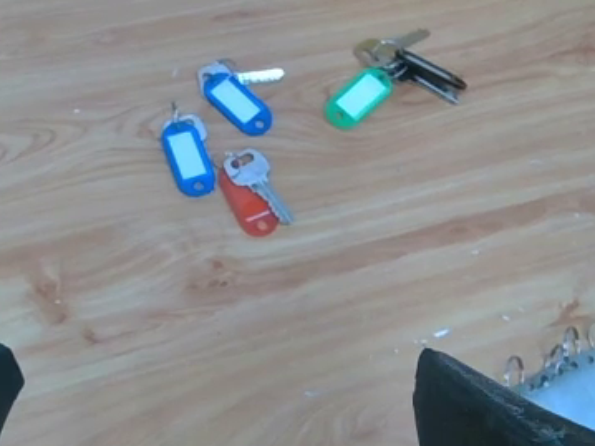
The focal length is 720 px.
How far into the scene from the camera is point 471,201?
0.43 m

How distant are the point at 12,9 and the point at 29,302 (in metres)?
0.20

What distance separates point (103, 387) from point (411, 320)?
16.7cm

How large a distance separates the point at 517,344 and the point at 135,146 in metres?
0.24

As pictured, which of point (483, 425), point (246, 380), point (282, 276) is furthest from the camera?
point (282, 276)

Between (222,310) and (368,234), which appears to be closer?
(222,310)

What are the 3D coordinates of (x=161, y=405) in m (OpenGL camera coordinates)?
(-0.069, -0.092, -0.351)

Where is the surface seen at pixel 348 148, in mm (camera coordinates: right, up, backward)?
(29, 43, -435)

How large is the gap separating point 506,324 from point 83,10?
1.034ft

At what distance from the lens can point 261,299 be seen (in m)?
0.39

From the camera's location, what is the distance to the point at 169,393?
354 mm

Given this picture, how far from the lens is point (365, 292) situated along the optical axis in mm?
396

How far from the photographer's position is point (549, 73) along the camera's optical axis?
1.580 ft

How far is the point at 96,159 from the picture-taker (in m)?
0.41

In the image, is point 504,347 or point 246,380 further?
point 504,347

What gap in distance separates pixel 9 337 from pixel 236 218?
139 millimetres

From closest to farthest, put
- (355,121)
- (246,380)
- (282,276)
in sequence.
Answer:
(246,380), (282,276), (355,121)

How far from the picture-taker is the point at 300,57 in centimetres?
45.8

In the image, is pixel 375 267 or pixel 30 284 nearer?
pixel 30 284

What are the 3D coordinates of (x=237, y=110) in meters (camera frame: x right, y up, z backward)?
(-0.037, 0.066, -0.430)

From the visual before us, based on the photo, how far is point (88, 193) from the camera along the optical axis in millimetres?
396

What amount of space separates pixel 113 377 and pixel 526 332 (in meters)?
0.22

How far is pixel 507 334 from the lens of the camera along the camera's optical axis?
15.69 inches
